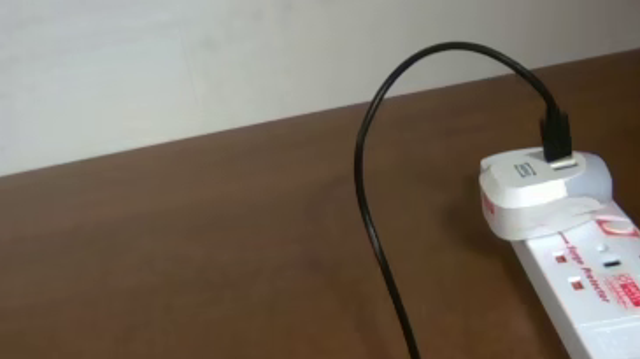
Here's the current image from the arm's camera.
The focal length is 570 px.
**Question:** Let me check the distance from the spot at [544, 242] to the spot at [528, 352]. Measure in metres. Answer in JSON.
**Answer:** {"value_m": 0.066}

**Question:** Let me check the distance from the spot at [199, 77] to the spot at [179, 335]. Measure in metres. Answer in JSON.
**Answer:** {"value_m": 0.319}

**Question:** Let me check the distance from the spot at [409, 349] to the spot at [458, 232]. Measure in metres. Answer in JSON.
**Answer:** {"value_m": 0.128}

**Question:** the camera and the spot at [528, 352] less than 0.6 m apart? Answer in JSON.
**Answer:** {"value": true}

